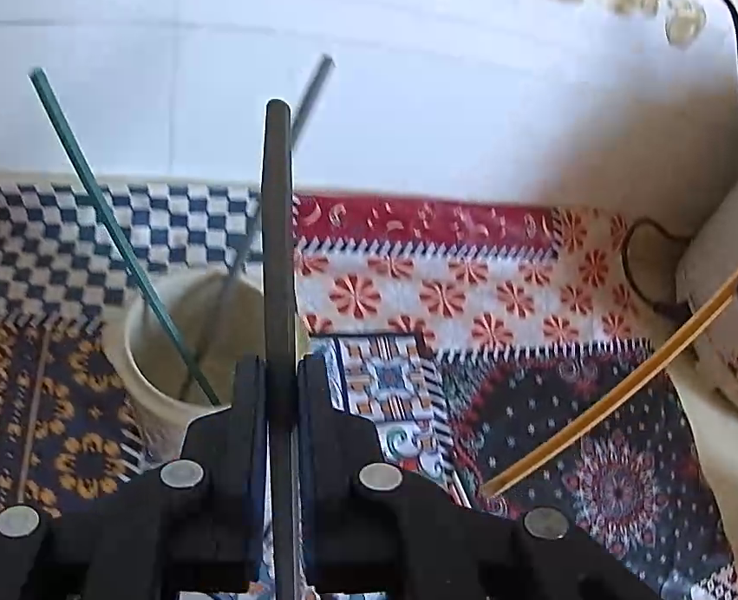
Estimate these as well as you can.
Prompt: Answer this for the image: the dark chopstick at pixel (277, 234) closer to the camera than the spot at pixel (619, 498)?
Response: Yes.

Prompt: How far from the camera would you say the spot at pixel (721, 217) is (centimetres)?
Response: Maybe 45.8cm.

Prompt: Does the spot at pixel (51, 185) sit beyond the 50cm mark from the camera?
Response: No.

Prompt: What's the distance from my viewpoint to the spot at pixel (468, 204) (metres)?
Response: The camera is 0.450m from the spot at pixel (468, 204).

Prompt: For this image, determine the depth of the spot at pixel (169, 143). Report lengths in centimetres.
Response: Around 34.9cm.

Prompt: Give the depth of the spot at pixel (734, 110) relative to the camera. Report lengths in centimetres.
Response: I'd estimate 42.5cm.

